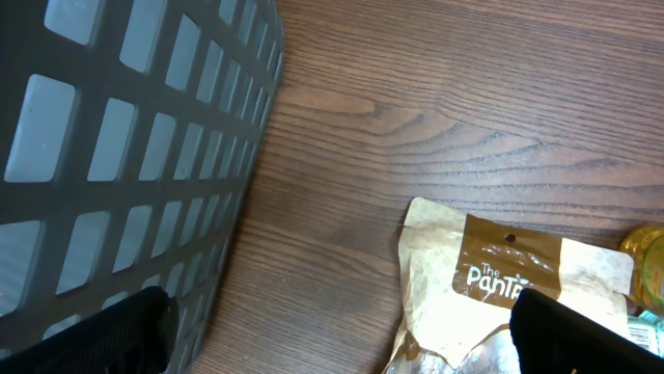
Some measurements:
<question>Suppose the image is cut in two down the middle and only the right piece is saved. Is the bottle at (641, 244) in the saved piece?</question>
<answer>Yes.</answer>
<question>A person faces the camera. To push the packet at (471, 260) toward the bottle at (641, 244), which way should they slide it, their left or right?</question>
<answer>Left.</answer>
<question>If a right-to-left scan line sweeps across the photo, does it pass the gripper before or after the packet at (471, 260)?</question>
<answer>After.</answer>
